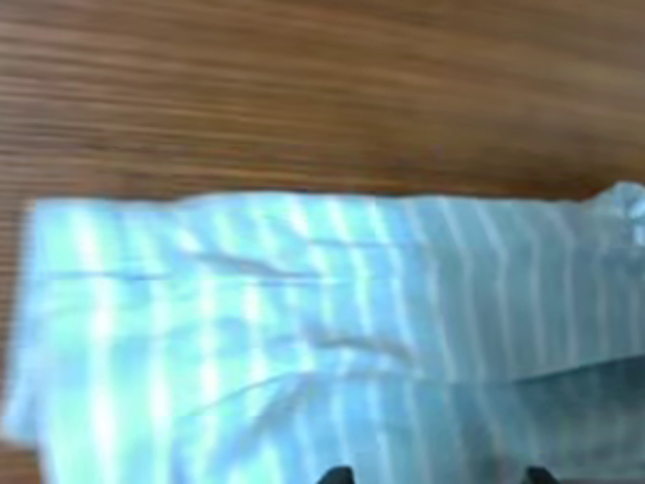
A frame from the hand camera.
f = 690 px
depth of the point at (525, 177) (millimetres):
202
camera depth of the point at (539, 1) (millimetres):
200
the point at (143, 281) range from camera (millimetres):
178
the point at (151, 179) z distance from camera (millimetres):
182
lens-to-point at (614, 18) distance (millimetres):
205
